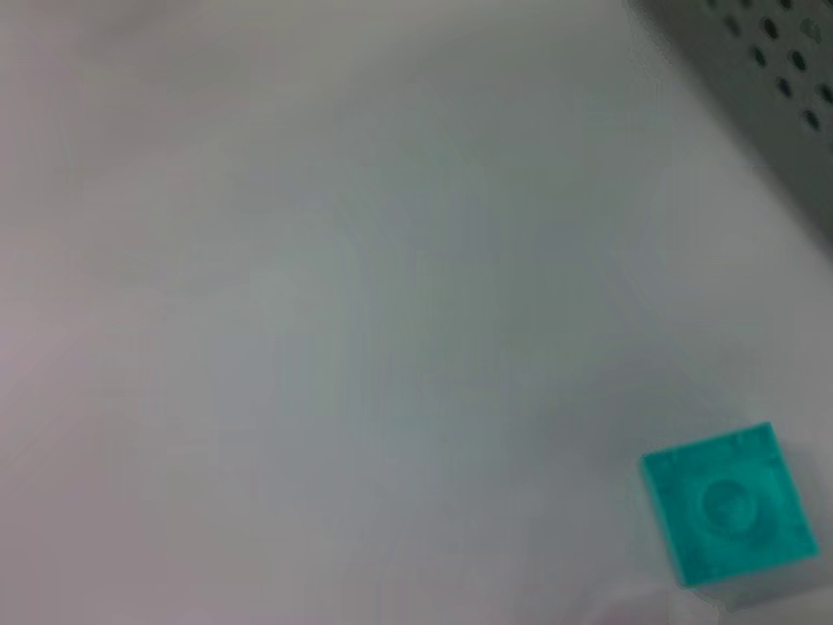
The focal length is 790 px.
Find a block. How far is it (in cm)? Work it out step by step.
Pixel: (726, 501)
Edges: (660, 524), (795, 487)
Apparent span = √((795 - 660)² + (524 - 487)²) = 140 px
Actual span ≈ 3.4 cm
Depth = focal length · actual span / apparent span = 790 · 3.4 / 140 = 19.2 cm
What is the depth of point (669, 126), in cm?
23.6
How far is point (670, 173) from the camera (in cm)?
23.2
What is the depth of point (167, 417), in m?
0.227
